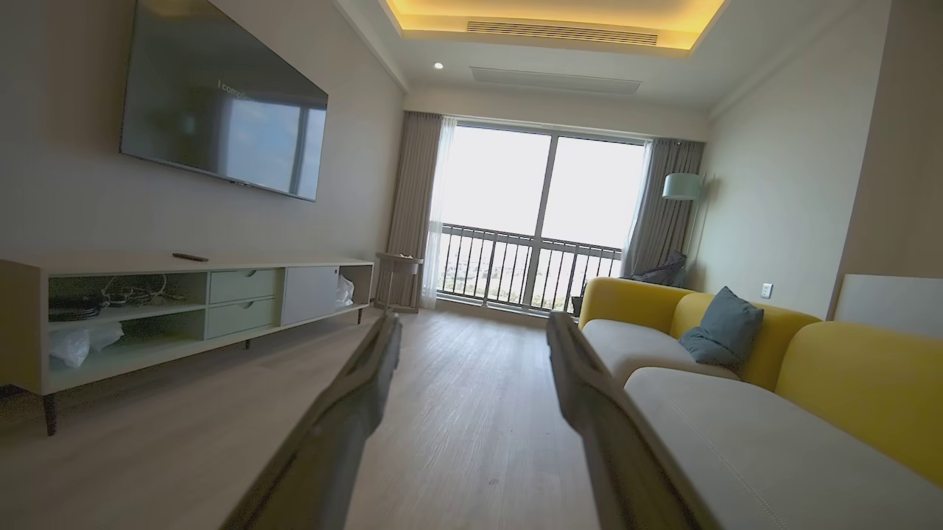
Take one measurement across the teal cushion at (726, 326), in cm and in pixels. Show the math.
Physical size ≈ 31.2 cm
Edges: (704, 363), (743, 300)
Apparent size = √((743 - 704)² + (363 - 300)²) = 74 px
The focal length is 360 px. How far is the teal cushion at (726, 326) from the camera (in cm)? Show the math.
Depth = focal length × physical size / apparent size = 360 × 31.2 / 74 = 151.8 cm
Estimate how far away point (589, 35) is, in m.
2.760
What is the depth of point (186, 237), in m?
1.591
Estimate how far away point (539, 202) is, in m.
3.567
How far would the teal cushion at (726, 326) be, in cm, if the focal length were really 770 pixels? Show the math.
Depth = focal length × physical size / apparent size = 770 × 31.2 / 74 = 324.6 cm
